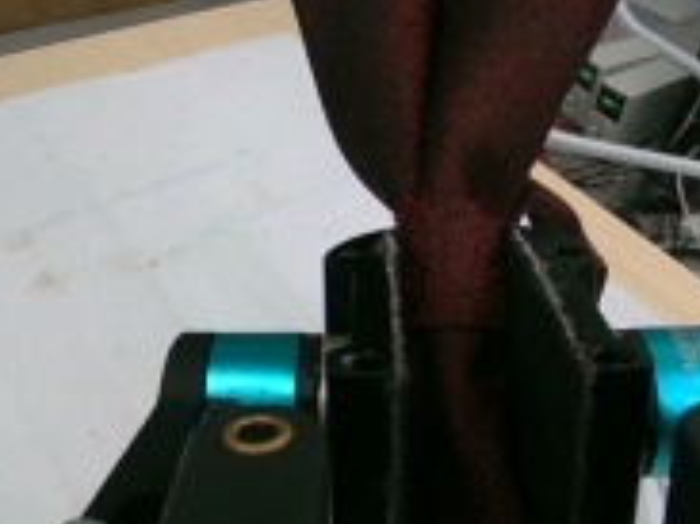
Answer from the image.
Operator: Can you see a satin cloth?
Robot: yes
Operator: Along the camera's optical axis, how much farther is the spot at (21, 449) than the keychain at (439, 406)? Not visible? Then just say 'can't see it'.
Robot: can't see it
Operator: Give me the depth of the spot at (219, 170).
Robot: Around 52.0 centimetres.
